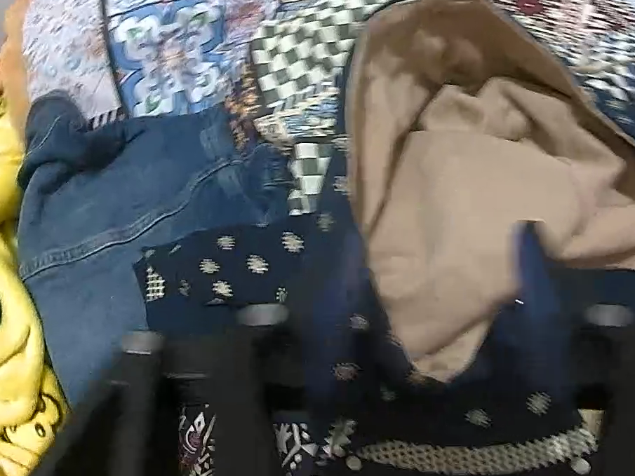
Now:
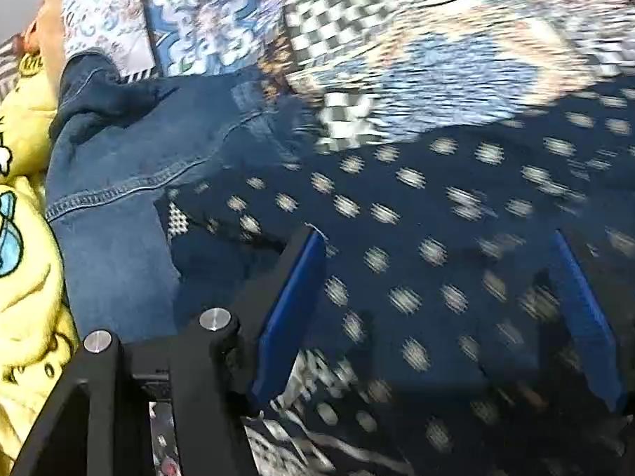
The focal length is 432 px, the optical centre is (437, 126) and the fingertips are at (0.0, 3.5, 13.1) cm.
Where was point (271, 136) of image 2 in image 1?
[241, 190]
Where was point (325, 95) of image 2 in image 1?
[295, 145]
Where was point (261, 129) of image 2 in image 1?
[230, 181]
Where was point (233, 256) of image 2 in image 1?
[209, 318]
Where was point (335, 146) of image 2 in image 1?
[306, 204]
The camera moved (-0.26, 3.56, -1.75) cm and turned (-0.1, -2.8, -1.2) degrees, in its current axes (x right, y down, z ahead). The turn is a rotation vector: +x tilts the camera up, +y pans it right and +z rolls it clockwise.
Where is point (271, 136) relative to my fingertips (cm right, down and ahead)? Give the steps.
In image 1: (241, 190)
Lens distortion: too large to triangulate
Estimated depth ≈ 32.3 cm
Right of the camera ≈ -13.1 cm
Down from the camera ≈ 0.8 cm
Offset = (right, down, depth) - fingertips = (-13.1, 0.8, 32.3) - (0.0, 3.5, 13.1) = (-13.1, -2.7, 19.2) cm
If I closed now, would that point be between the fingertips? no
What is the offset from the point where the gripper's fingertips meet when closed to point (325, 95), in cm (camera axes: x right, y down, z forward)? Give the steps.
In image 1: (295, 145)
Lens distortion: small
Corrected for the turn = (295, 145) rotated by (0.1, 2.8, 1.2) degrees = (318, 141)
Shift in y = 141 - 95 = 46 px
Pixels from centre = 141 - 126 = 15 px
Depth = (focal length * move down - pixels from centre * move ahead) / shift = (432 * 3.56 - 15 * (-1.75)) / 46 = (1537.92 - (-26.25)) / 46 = 1564.17 / 46 = 34.0 cm
Right of the camera ≈ -9.0 cm
Down from the camera ≈ -2.5 cm
Offset = (right, down, depth) - fingertips = (-9.0, -2.5, 34.0) - (0.0, 3.5, 13.1) = (-9.0, -6.0, 20.9) cm
If I closed now, would that point be between the fingertips? no
